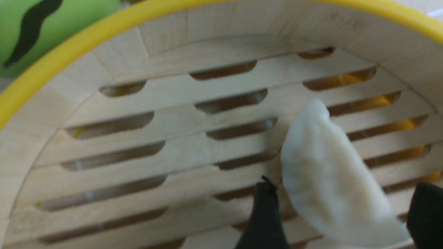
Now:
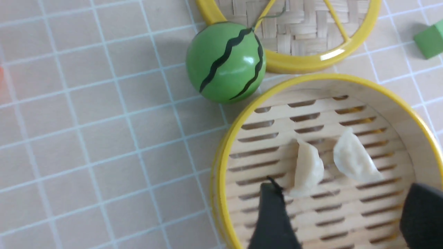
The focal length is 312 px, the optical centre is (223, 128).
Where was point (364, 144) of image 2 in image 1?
[375, 156]
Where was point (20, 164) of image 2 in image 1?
out of view
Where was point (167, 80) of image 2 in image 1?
out of view
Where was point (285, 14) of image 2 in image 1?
out of view
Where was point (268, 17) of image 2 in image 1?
out of view
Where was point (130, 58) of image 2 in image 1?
out of view
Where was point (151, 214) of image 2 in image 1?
out of view
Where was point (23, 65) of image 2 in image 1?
out of view
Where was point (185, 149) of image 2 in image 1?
out of view
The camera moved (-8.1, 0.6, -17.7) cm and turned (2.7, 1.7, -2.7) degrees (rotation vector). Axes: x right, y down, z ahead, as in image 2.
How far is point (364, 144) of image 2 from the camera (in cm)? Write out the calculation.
In image 1: (375, 156)
Lens distortion: small
Corrected for the turn = (375, 156) rotated by (-2.7, -1.7, 2.7) degrees = (363, 177)
Disparity in y = 177 - 144 = 33 px
Pixels from centre = 177 - 128 = 49 px
Depth = (focal length * move down - pixels from centre * move ahead) / disparity = (312 * 0.6 - 49 * (-17.7)) / 33 = (187.2 - (-867.3)) / 33 = 1054.5 / 33 = 32.0 cm
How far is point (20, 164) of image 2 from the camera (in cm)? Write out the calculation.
In image 1: out of view, so can't triangulate
Depth by eye ≈ 29.1 cm
